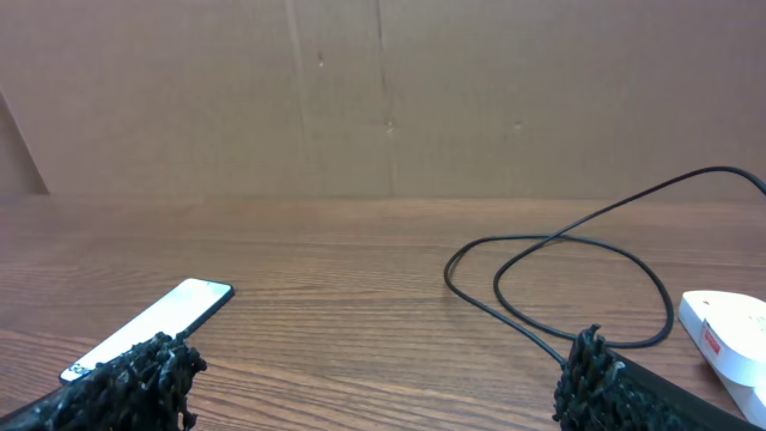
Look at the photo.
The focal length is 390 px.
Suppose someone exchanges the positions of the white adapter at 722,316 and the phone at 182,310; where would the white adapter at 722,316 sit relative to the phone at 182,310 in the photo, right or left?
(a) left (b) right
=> a
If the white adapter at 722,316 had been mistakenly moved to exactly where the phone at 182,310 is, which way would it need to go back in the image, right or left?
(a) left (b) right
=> b
